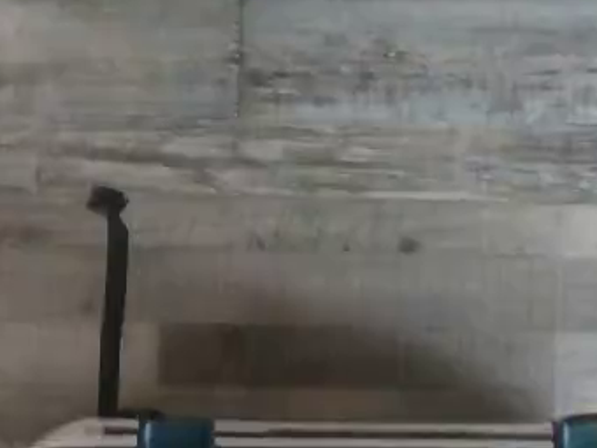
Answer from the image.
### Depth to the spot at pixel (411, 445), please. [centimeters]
62.0 centimeters

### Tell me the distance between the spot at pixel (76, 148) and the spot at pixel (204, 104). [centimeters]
12.2 centimeters

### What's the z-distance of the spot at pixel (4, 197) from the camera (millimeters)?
954 millimeters

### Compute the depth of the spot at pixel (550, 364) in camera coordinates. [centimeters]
93.7 centimeters

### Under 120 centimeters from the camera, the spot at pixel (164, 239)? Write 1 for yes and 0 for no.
1

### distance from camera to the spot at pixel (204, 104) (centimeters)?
95.0 centimeters

